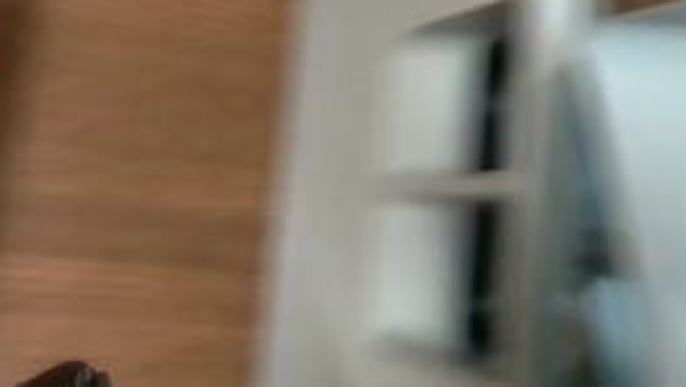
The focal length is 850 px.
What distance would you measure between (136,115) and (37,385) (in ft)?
0.388

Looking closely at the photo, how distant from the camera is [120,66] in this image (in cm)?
20.3

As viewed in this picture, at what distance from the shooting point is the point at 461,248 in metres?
0.161

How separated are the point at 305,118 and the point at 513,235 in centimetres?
9.4

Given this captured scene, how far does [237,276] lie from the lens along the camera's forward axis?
21.3 centimetres

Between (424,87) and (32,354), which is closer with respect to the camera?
(424,87)

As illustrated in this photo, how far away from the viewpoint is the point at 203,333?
0.211 metres

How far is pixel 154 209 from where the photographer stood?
0.206m

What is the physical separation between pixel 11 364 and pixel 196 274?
1.59 inches

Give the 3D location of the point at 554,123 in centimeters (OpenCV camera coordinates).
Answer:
(3.4, -1.1, 13.0)

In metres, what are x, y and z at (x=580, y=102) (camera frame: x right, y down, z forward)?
(0.038, -0.015, 0.132)

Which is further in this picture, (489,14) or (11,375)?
(11,375)

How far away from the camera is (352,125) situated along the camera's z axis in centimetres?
18.9

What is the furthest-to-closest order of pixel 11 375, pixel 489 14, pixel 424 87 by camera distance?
1. pixel 11 375
2. pixel 424 87
3. pixel 489 14

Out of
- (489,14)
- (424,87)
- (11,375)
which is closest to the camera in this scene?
(489,14)

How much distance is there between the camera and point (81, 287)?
0.660ft

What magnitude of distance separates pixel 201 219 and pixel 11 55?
0.178 feet

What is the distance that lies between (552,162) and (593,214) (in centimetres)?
1.2

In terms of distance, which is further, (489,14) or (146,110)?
(146,110)

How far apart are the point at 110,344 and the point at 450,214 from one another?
8.7cm

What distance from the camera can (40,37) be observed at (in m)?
0.197

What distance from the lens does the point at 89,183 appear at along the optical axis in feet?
0.660

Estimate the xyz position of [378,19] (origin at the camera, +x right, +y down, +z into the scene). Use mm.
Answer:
(8, -37, 180)
